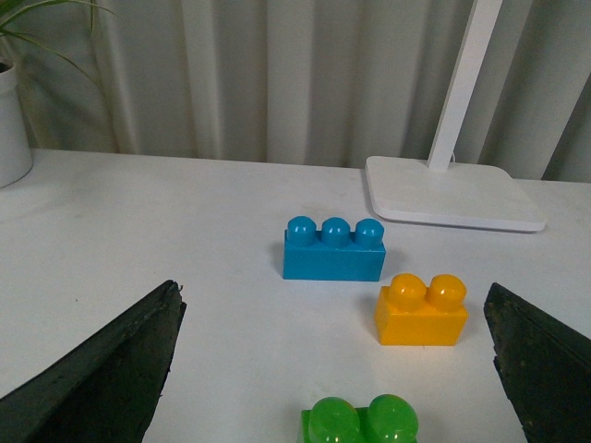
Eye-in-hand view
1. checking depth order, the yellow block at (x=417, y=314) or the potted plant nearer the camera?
yellow block
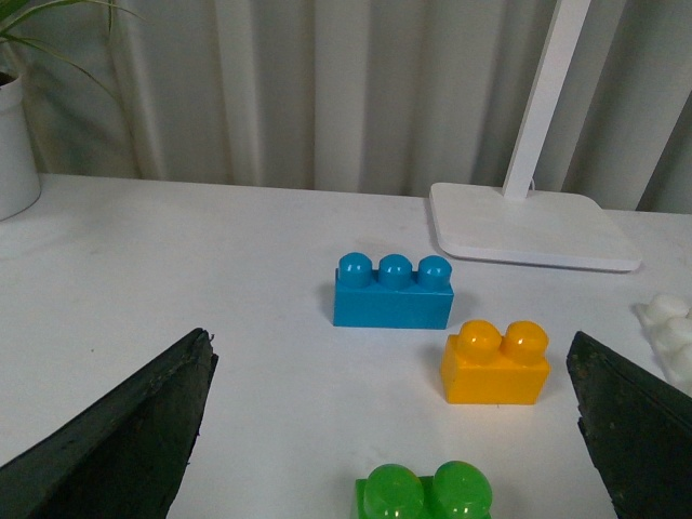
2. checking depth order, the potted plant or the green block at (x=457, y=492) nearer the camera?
green block
